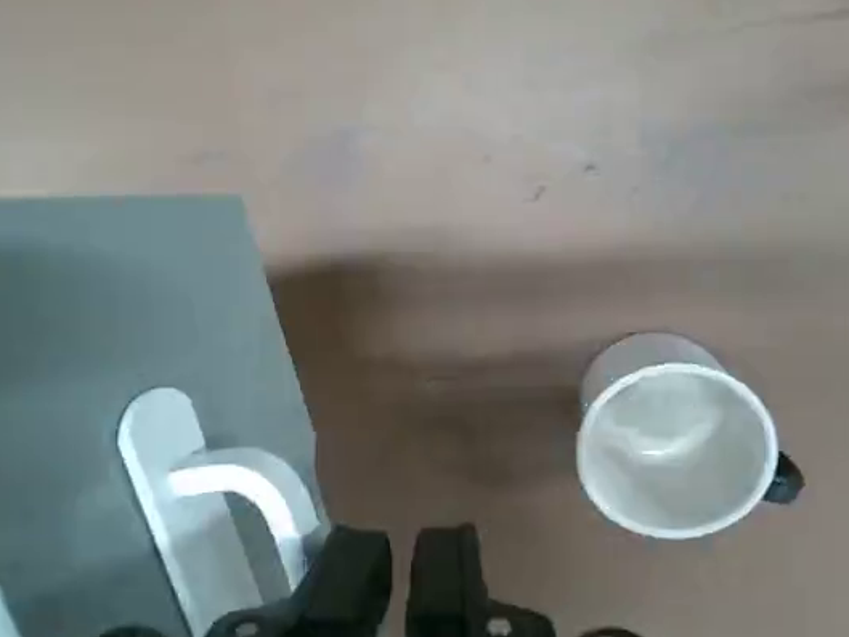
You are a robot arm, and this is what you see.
Measured from the camera, the white cup is 390 millimeters away.
The estimated width of the white cup is 94 millimeters.
